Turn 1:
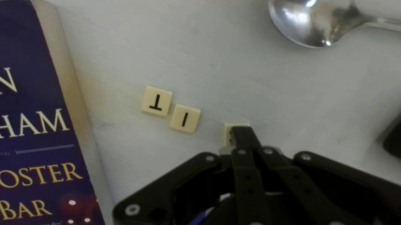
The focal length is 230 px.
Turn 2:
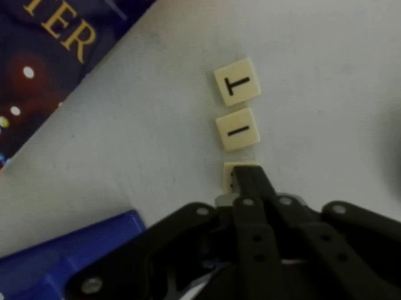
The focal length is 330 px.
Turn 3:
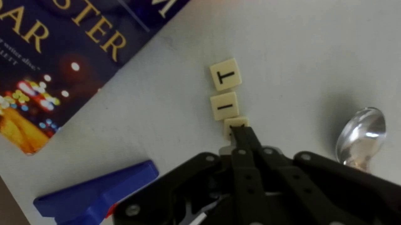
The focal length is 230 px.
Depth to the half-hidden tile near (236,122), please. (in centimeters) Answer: 17.0 cm.
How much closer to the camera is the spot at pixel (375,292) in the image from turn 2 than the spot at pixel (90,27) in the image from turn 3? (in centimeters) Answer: 4.2 cm.
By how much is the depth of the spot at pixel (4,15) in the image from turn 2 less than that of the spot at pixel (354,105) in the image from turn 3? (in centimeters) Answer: 5.5 cm.
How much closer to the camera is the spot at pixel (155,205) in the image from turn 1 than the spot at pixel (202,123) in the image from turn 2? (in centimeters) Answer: 7.8 cm.
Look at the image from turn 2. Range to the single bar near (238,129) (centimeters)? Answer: 16.6 cm.
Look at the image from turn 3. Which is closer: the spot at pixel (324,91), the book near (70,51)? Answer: The book near (70,51).
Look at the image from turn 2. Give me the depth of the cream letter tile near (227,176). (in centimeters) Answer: 17.5 cm.
